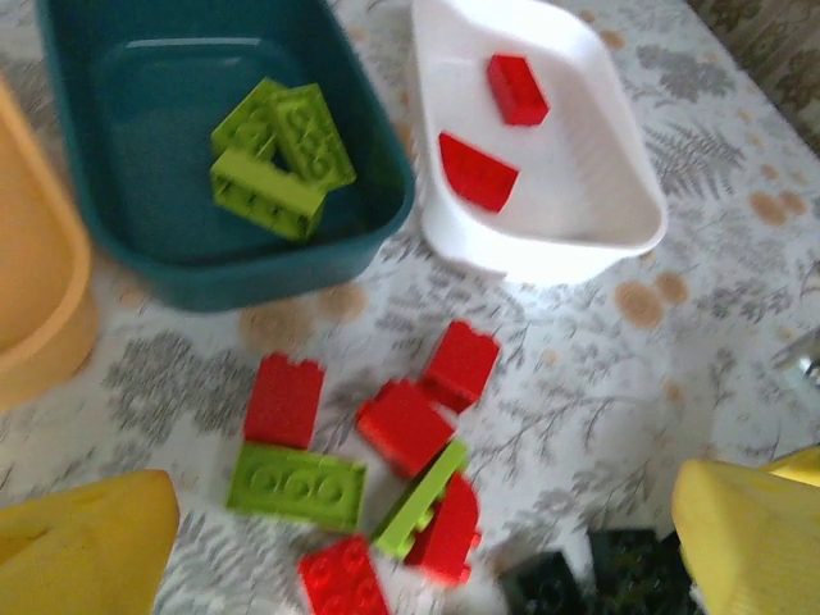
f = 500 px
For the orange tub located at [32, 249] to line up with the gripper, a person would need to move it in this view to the right.
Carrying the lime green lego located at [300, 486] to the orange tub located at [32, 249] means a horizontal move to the left in the frame.
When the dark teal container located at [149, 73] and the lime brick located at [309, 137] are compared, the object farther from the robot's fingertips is the dark teal container.
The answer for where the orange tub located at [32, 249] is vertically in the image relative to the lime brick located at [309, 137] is down.
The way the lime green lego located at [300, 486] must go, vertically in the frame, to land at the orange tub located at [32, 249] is up.
